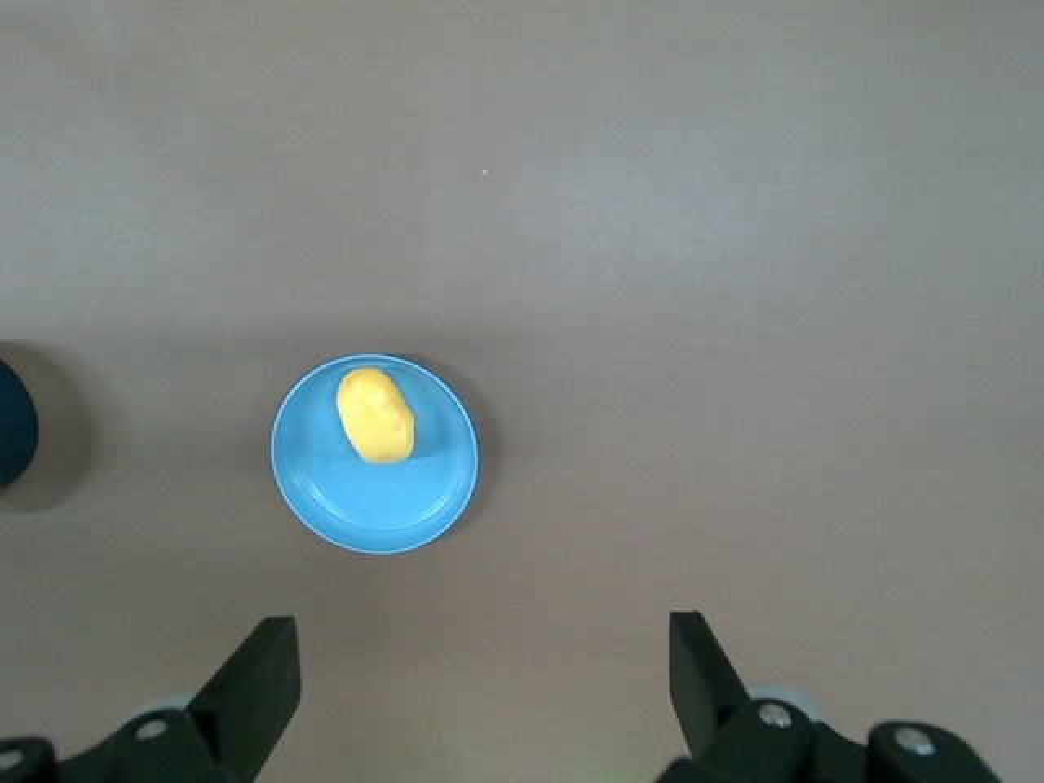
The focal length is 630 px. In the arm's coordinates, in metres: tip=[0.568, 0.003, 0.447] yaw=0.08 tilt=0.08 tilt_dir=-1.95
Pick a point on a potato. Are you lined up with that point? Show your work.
Potato: at (376, 415)
Going straight down, the gripper lands at: (527, 368)
Gap right in the image ~ -0.133 m
Gap up in the image ~ -0.033 m
Image right, in the arm's axes = (cos(yaw), sin(yaw)) = (cos(0.08), sin(0.08)) = (0.997, 0.080)
Image up, in the arm's axes = (-sin(yaw), cos(yaw)) = (-0.080, 0.997)
Move = gap right * image right + gap up * image up = -0.133 * (0.997, 0.080) + (-0.033) * (-0.080, 0.997) = (-0.130, -0.044) m
New position = tip + move = (0.568, 0.003) + (-0.130, -0.044) = (0.438, -0.041) m
Distance to move = sqrt((-0.130)**2 + (-0.044)**2) = 0.137 m
Lined up (within 0.02 m)? 0.137 >= 0.02, so no
